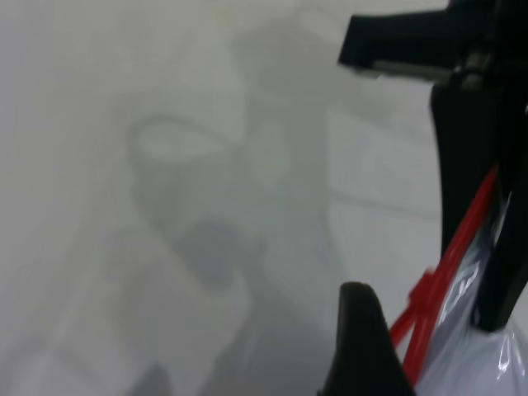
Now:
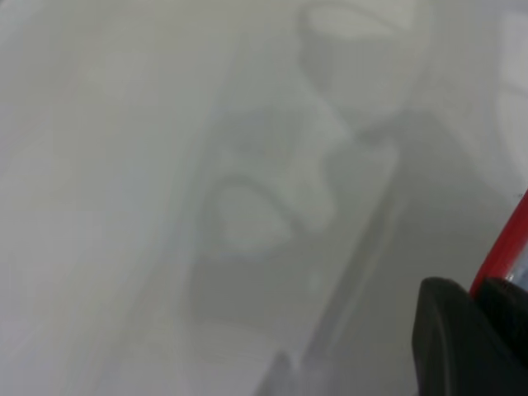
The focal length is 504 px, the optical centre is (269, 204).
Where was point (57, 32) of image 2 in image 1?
out of view
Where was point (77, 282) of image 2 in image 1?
out of view
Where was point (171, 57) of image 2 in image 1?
out of view
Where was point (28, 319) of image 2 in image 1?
out of view
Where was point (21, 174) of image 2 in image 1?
out of view
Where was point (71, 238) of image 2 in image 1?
out of view
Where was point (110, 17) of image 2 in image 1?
out of view
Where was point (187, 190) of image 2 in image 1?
out of view
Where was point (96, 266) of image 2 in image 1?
out of view
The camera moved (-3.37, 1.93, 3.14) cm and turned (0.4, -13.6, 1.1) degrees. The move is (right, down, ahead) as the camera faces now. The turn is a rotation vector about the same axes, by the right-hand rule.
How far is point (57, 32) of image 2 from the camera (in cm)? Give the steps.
In image 1: out of view, so can't triangulate
Depth ~ 25.5 cm
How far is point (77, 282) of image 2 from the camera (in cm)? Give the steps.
In image 1: out of view, so can't triangulate
Depth ~ 20.7 cm
